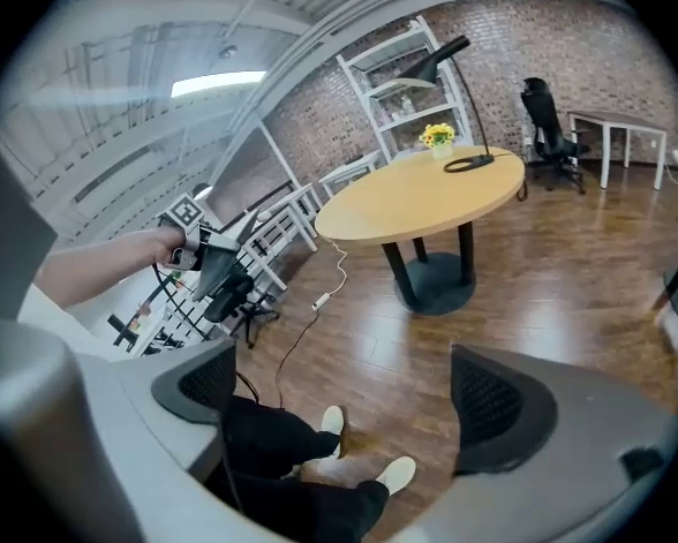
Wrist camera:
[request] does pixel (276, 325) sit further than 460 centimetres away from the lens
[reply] no
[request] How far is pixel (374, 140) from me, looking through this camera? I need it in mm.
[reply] about 2325 millimetres
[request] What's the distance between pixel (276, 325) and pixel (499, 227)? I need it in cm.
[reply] about 245.6 centimetres
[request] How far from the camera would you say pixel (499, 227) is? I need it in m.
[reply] about 1.203 metres
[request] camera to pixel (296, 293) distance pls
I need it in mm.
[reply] about 2084 millimetres
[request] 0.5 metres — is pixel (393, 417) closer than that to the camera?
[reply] no
